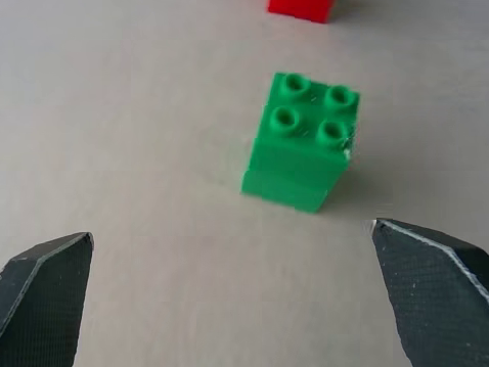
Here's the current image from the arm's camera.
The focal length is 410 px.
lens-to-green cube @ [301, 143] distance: 13.2 centimeters
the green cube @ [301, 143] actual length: 4.6 centimeters
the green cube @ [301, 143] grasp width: 3.1 centimeters
